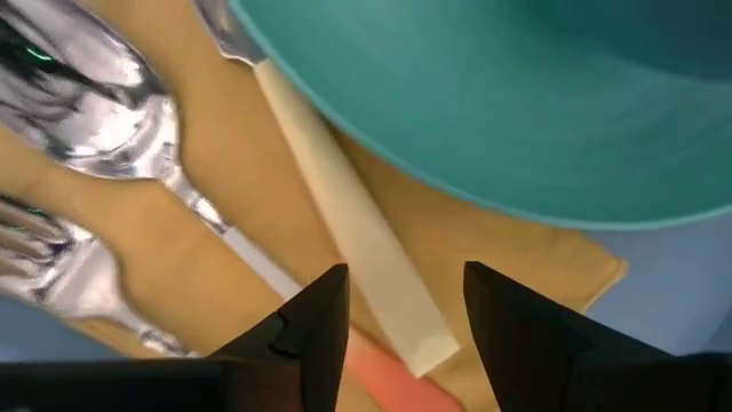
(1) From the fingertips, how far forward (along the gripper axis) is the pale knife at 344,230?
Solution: 0.6 centimeters
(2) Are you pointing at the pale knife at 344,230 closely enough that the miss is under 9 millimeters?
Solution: No
